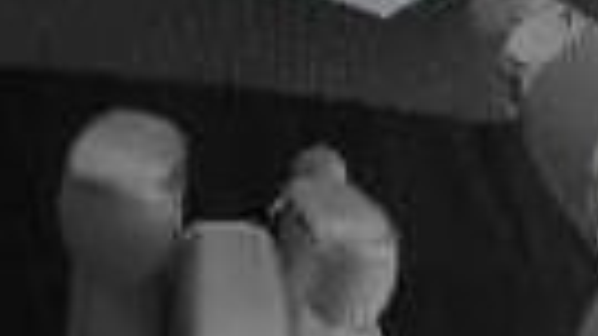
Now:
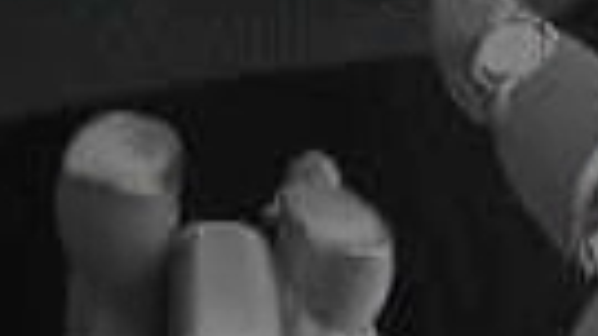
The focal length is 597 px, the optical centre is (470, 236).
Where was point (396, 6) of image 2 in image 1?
[385, 46]
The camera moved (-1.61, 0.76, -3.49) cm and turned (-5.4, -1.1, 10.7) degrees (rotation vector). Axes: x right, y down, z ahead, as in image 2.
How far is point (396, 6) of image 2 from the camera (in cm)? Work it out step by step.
In image 1: (385, 46)
Lens distortion: too large to triangulate
Depth by eye ≈ 36.2 cm
